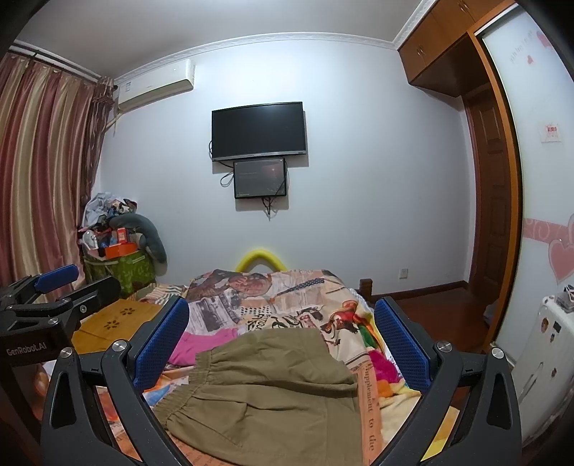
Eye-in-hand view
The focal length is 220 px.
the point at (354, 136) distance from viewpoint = 1.60 metres
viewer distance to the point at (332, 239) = 1.75 metres
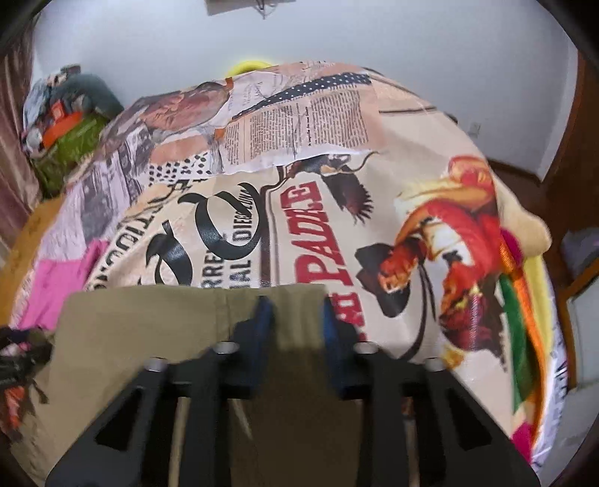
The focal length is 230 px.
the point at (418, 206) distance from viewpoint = 0.14 metres
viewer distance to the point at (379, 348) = 0.08 metres
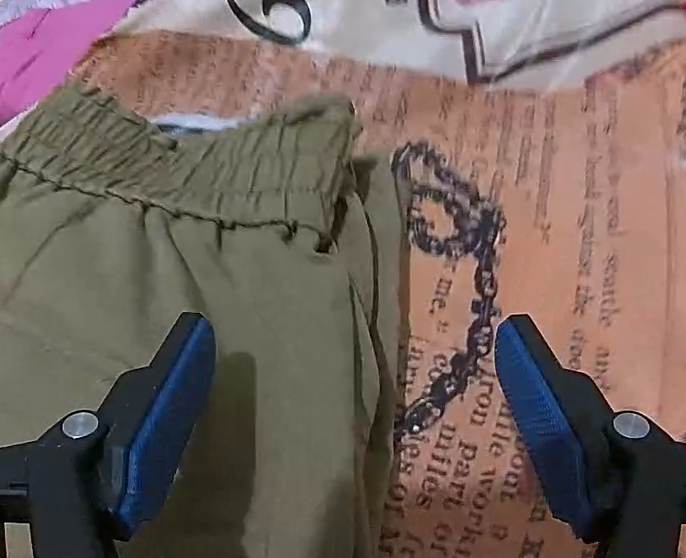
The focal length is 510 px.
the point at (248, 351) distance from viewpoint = 0.14 metres
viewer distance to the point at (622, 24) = 0.21 metres
